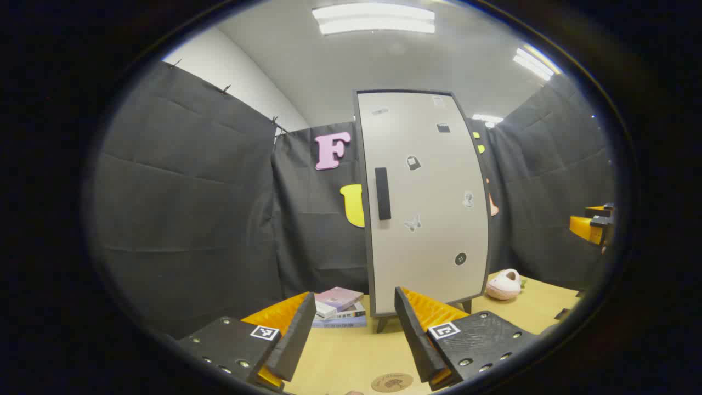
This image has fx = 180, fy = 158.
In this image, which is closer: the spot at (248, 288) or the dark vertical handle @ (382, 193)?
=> dark vertical handle @ (382, 193)
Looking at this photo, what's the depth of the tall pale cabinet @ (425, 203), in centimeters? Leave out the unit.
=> 45.3
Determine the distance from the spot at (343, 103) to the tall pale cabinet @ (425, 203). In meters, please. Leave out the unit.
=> 2.925
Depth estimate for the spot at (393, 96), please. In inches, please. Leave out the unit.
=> 20.7
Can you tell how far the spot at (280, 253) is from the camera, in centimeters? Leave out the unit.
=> 109.6
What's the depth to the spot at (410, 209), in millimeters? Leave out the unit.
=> 456
